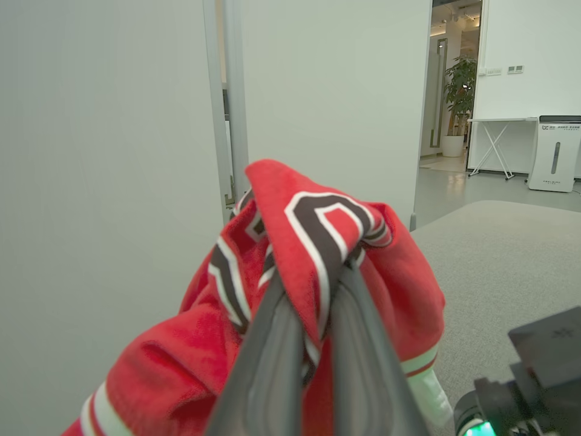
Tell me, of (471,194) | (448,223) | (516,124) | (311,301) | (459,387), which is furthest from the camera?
(516,124)

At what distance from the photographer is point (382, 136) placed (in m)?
1.087

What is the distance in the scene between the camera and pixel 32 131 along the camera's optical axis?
0.453 meters

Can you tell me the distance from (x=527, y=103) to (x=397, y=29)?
277.9 centimetres

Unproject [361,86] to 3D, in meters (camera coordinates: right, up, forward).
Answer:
(0.235, 0.433, 0.951)

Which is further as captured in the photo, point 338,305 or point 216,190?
point 216,190

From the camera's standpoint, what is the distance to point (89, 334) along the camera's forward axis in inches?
22.17

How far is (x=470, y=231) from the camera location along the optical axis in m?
0.773

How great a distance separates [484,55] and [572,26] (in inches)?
30.91

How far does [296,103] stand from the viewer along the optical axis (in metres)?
0.788

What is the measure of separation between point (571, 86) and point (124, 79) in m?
3.684

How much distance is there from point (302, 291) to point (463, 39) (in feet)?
16.838

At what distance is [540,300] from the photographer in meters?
0.464

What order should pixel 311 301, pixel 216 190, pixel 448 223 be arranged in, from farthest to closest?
pixel 448 223, pixel 216 190, pixel 311 301

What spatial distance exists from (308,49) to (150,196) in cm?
55.0

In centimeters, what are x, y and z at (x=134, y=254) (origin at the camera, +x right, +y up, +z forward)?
(-30.1, -7.0, 59.1)

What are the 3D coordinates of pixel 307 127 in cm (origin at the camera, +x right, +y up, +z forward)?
(5.0, 25.5, 82.9)

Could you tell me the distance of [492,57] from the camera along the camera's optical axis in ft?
9.699

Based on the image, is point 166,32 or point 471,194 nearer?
point 166,32

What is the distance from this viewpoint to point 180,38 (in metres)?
0.563

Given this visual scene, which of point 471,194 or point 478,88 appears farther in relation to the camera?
point 478,88

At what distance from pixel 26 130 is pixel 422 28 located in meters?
1.317

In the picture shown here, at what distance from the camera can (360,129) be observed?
991 millimetres
